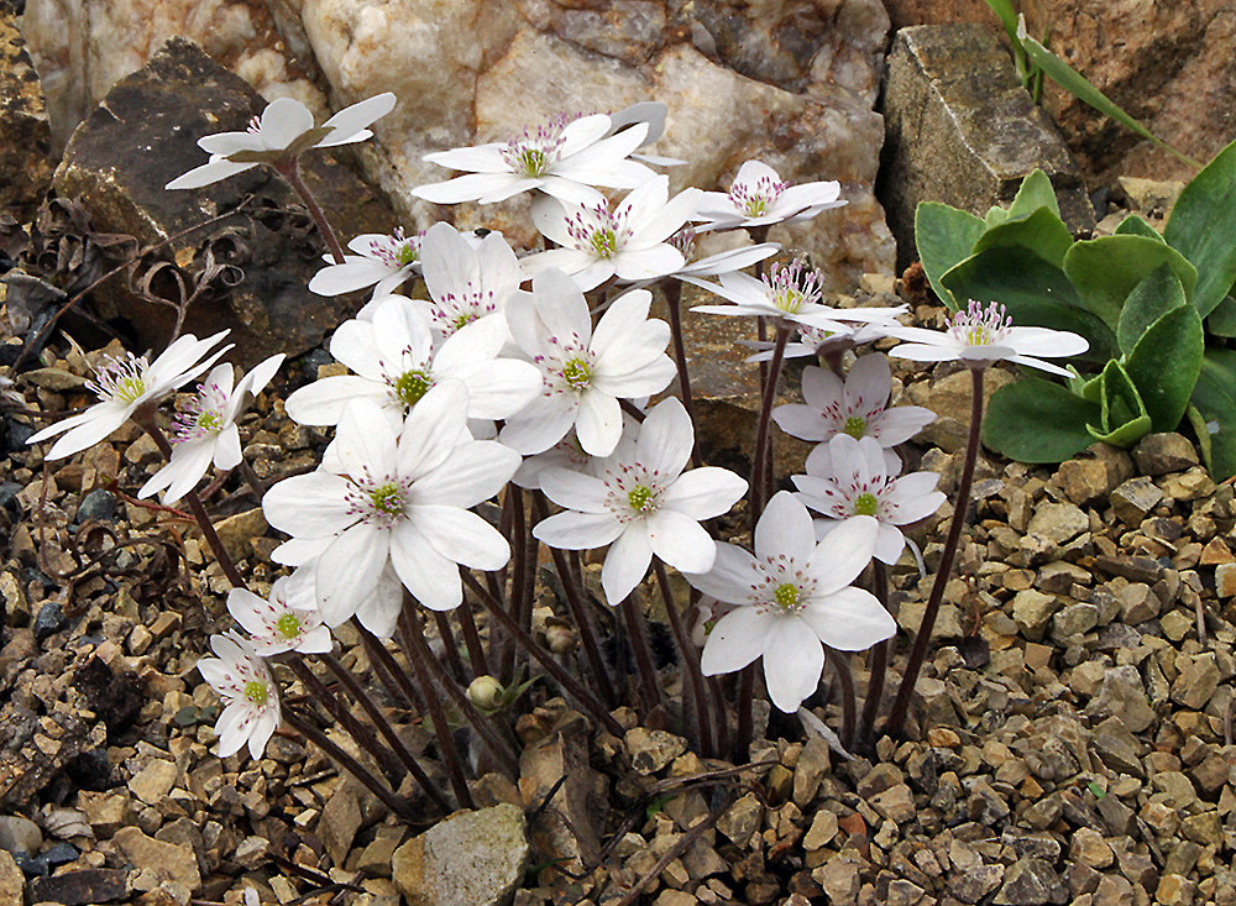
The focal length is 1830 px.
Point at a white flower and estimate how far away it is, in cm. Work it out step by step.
Position in the image: (417, 367)
Endpoints: (288, 397), (530, 365)
Size in the image = sqrt((530 - 288)^2 + (397 - 365)^2) = 244 px
Actual size ≈ 3.2 cm
Distance from the camera = focal length * actual size / size in the image = 1830 * 3.2 / 244 = 24.0 cm
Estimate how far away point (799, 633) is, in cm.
24.2
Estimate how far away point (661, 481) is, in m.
0.240
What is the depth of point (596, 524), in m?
0.238
